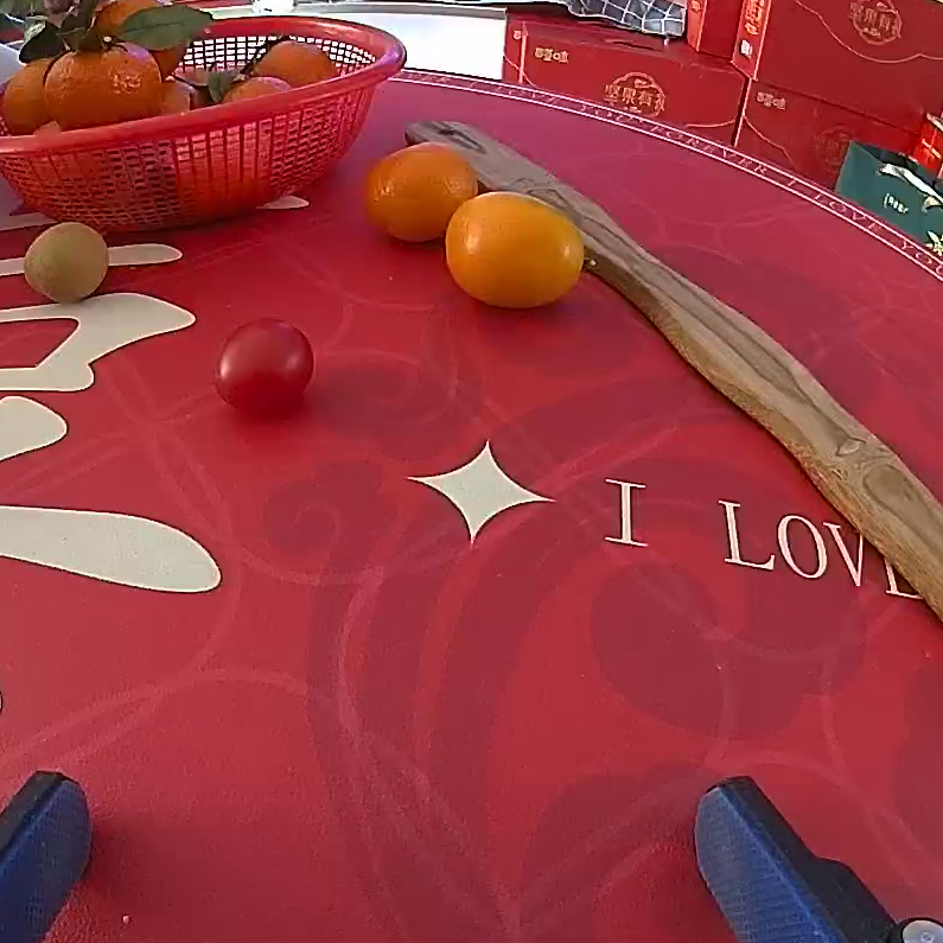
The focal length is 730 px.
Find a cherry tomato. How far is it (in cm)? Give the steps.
Position in the image: (262, 373)
Endpoints: (220, 351), (308, 381)
Size in pixels = sqrt((308 - 220)^2 + (381 - 351)^2) = 93 px
Actual size ≈ 2.1 cm
Depth = focal length * actual size / size in pixels = 730 * 2.1 / 93 = 16.5 cm
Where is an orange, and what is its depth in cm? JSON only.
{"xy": [513, 250], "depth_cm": 17.5}
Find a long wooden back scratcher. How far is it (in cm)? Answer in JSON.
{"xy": [796, 400], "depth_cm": 16.5}
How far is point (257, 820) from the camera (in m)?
0.113
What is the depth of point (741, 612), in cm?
13.7
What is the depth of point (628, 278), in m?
0.198
